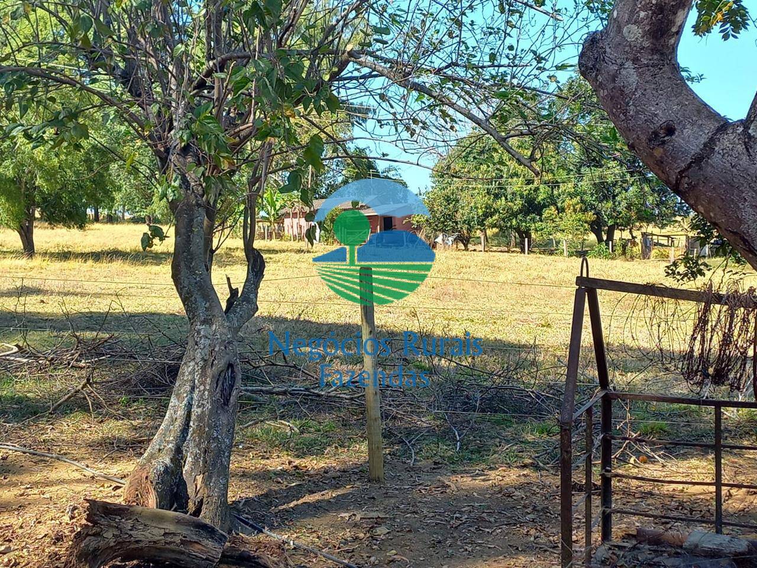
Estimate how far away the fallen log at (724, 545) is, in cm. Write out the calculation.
Opposite edges: (685, 539), (756, 552)
Actual span ≈ 39.4 cm
Apparent span = √((756 - 685)² + (552 - 539)²) = 72 px
Focal length ≈ 680 px
Depth = focal length · actual span / apparent span = 680 · 39.4 / 72 = 372.1 cm
